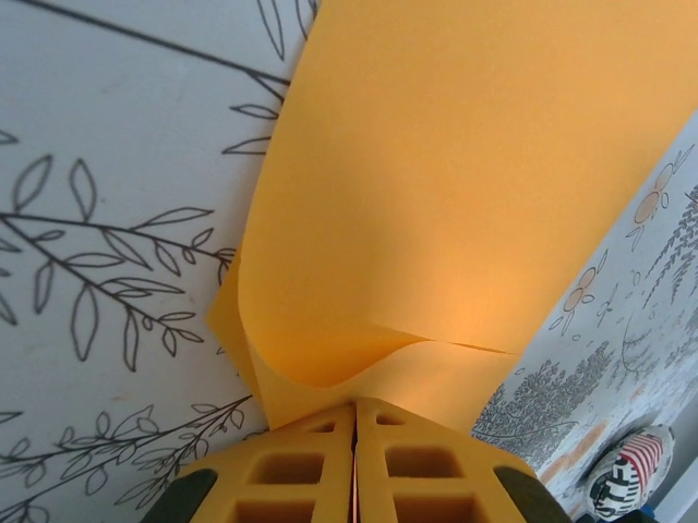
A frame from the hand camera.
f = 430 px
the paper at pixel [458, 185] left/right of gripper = right
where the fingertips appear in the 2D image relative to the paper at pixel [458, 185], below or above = below
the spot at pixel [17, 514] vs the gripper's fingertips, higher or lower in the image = lower
